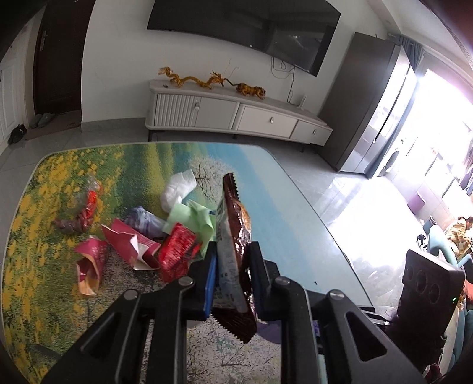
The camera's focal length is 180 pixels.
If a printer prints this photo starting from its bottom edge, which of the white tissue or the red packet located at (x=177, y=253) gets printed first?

The red packet.

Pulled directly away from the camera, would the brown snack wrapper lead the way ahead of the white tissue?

No.

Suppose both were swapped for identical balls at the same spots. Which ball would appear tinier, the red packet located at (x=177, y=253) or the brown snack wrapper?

The red packet.

